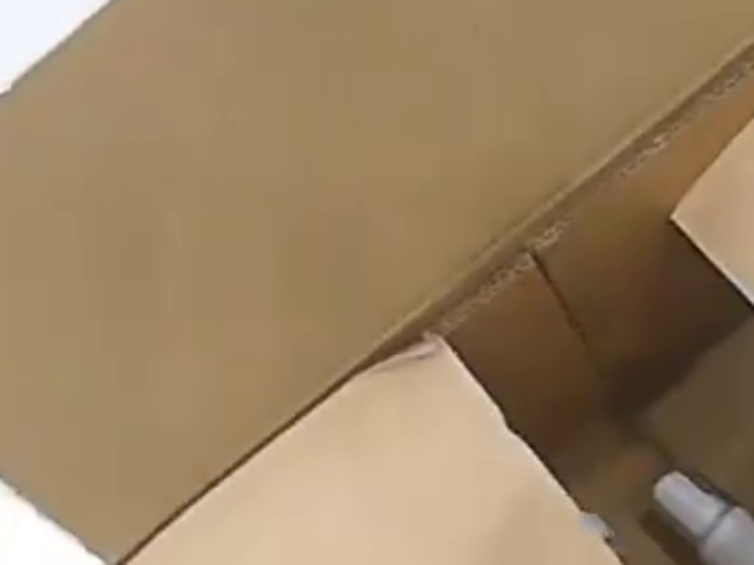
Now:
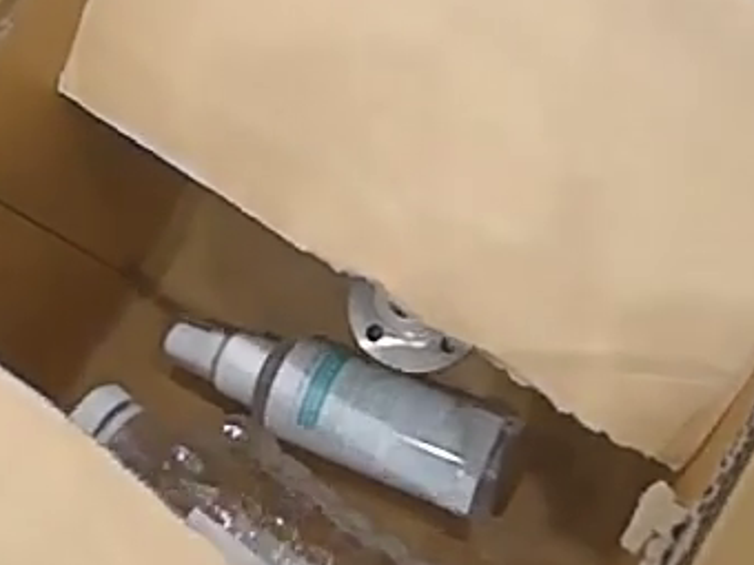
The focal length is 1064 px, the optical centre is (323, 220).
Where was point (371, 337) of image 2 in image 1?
out of view
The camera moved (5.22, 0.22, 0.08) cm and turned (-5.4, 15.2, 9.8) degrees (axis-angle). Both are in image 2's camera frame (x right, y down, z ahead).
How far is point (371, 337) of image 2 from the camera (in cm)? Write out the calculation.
In image 1: out of view, so can't triangulate
Depth: about 40.0 cm
